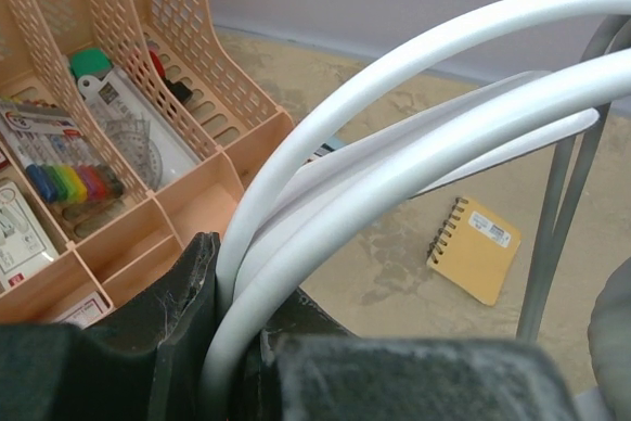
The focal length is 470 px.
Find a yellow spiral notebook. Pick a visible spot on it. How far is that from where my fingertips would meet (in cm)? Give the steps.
Where the fingertips would meet: at (235, 244), depth ≈ 14.8 cm
Yellow spiral notebook: at (477, 241), depth ≈ 52.7 cm
Forward = object depth - fingertip depth = 52.7 - 14.8 = 37.9 cm
Right of the fingertips ≈ 25.6 cm
Down from the fingertips ≈ 6.2 cm
Total distance = sqrt(forward^2 + right^2 + down^2) = sqrt(37.9^2 + 25.6^2 + 6.2^2) = 46.2 cm
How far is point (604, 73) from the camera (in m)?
0.069
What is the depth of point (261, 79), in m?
0.618
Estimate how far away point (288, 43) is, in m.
0.657
